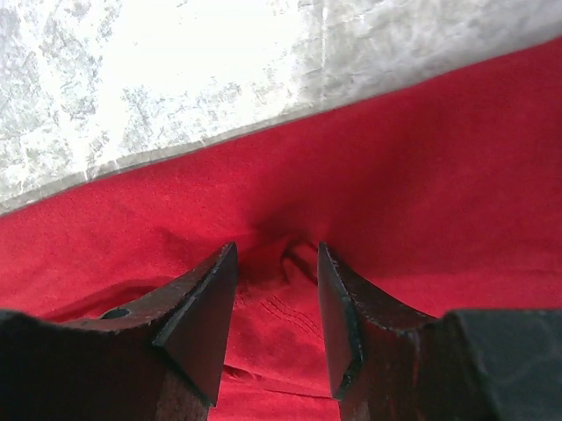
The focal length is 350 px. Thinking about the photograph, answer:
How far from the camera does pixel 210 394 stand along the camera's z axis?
102 millimetres

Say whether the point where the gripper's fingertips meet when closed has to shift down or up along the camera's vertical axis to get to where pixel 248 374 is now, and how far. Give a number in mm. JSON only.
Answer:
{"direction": "down", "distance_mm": 83}

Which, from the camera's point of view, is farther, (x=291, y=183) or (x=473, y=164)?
(x=291, y=183)

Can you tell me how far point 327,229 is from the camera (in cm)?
15.3

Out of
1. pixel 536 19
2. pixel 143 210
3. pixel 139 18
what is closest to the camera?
pixel 536 19

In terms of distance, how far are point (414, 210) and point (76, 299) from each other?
21.3cm

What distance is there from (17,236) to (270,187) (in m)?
0.159

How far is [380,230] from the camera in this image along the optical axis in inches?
5.72

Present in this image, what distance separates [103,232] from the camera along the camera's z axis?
0.184 meters

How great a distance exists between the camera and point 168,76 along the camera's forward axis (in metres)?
0.137

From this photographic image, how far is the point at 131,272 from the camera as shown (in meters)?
0.193

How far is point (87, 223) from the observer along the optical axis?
0.597ft

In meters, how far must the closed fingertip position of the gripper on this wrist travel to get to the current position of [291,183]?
0.030

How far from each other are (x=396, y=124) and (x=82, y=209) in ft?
0.516

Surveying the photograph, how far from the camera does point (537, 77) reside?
10.6 centimetres

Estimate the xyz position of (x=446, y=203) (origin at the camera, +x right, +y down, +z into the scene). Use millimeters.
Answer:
(61, -2, 133)

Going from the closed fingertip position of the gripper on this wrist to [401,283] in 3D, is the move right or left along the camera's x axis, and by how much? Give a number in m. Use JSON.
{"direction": "right", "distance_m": 0.057}

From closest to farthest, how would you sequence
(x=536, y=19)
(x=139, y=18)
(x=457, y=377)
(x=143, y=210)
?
(x=457, y=377) < (x=536, y=19) < (x=139, y=18) < (x=143, y=210)

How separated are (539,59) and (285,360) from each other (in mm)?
172

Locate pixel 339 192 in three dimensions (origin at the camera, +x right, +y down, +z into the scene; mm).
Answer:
(21, -7, 142)

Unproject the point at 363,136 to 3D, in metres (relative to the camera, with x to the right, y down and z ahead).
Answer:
(0.028, -0.027, 0.128)

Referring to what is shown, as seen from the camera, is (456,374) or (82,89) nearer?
(456,374)

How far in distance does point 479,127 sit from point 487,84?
14 millimetres

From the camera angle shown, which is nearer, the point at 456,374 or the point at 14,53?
the point at 456,374

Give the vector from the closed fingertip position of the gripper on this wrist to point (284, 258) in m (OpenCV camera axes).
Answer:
(0.004, 0.005, 0.012)

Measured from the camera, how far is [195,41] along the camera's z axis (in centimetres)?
12.8

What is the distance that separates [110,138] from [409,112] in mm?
129
